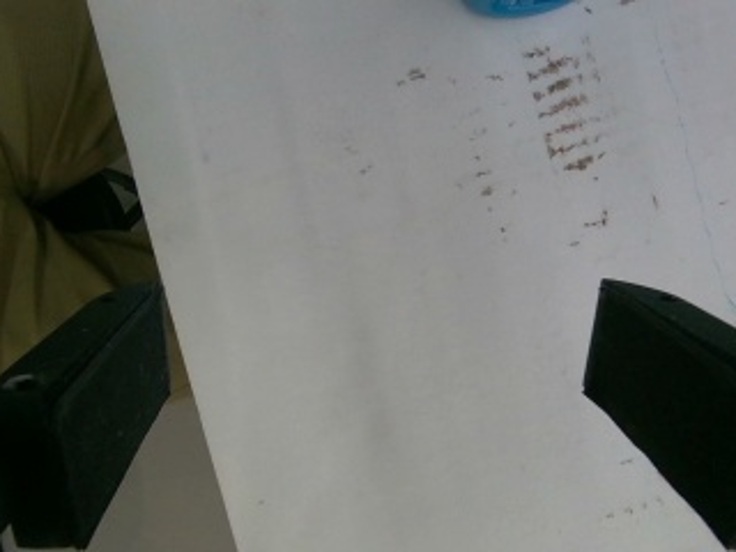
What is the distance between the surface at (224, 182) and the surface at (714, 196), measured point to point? about 27.3 centimetres
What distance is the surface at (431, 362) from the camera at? about 27.7 centimetres
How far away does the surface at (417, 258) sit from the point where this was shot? about 27.6 centimetres
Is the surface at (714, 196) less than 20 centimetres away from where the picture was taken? no
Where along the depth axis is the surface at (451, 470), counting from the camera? about 28.0 centimetres
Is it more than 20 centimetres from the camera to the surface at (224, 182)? yes
